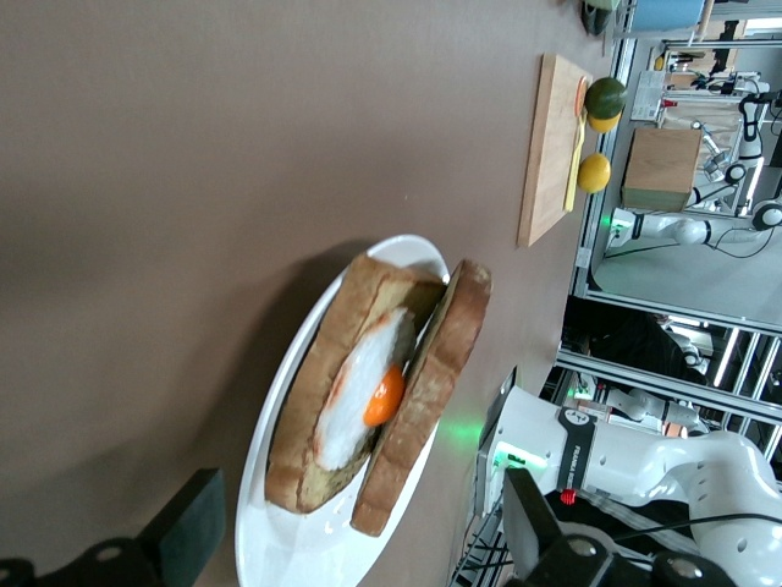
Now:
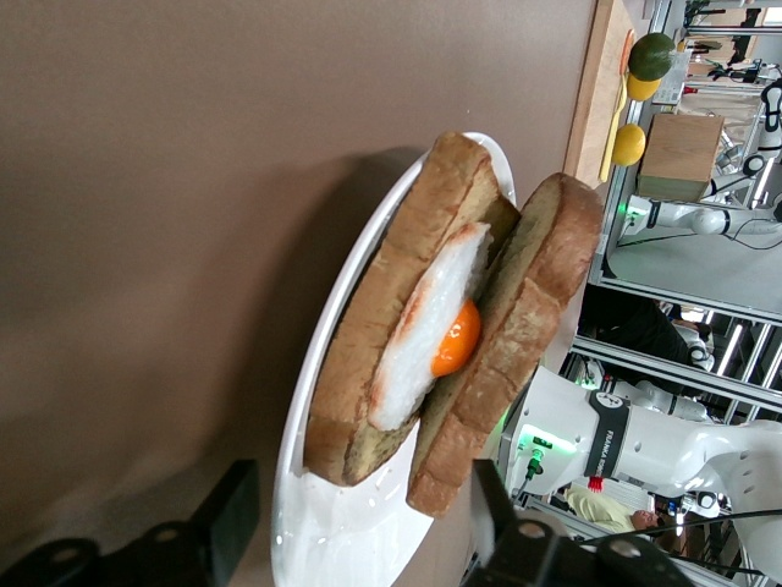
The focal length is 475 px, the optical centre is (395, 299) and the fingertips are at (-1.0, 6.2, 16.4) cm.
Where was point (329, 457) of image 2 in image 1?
[285, 493]
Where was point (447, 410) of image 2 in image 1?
[379, 452]
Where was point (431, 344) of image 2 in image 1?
[359, 405]
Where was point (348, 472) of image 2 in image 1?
[302, 503]
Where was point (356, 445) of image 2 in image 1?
[306, 483]
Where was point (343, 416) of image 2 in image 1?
[294, 462]
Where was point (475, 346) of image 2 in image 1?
[399, 402]
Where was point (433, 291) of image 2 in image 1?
[353, 371]
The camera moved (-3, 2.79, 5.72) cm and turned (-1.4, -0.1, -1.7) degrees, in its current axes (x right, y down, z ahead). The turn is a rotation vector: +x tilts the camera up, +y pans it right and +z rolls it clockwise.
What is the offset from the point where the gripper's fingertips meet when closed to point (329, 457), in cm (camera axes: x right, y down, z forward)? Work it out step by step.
Match in image 1: (285, 493)
Lens distortion: small
With the camera's turn undone = (285, 493) rotated by (1.4, 0.1, 1.7) degrees = (281, 476)
Parallax in x = 281 − 329 = -48 px
Pixels from centre = 281 − 395 = -114 px
Depth = (focal length × move right − pixels from centre × move ahead) / parallax = (475 × (-3) − (-114) × 5.72) / (-48) = (-1425 − (-652.08)) / (-48) = -772.92 / (-48) = 16.1 cm
Right of the camera = (x − centre x) × depth / focal length = (329 − 395) × 16.1 / 475 = -2.2 cm
Down from the camera = (y − centre y) × depth / focal length = (457 − 299) × 16.1 / 475 = 5.4 cm
From the fingertips = (right, down, depth) − fingertips = (-2.2, 5.4, 16.1) − (-1.0, 6.2, 16.4) = (-1.2, -0.8, -0.3) cm
Between the fingers? yes
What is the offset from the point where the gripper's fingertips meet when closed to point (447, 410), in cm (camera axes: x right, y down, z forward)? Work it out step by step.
Match in image 1: (379, 452)
Lens distortion: small
With the camera's turn undone = (379, 452) rotated by (1.4, 0.1, 1.7) degrees = (376, 439)
Parallax in x = 376 − 447 = -71 px
Pixels from centre = 376 − 395 = -19 px
Depth = (focal length × move right − pixels from centre × move ahead) / parallax = (475 × (-3) − (-19) × 5.72) / (-71) = (-1425 − (-108.68)) / (-71) = -1316.32 / (-71) = 18.5 cm
Right of the camera = (x − centre x) × depth / focal length = (447 − 395) × 18.5 / 475 = 2.0 cm
Down from the camera = (y − centre y) × depth / focal length = (410 − 299) × 18.5 / 475 = 4.3 cm
From the fingertips = (right, down, depth) − fingertips = (2.0, 4.3, 18.5) − (-1.0, 6.2, 16.4) = (3.0, -1.9, 2.1) cm
Between the fingers? no
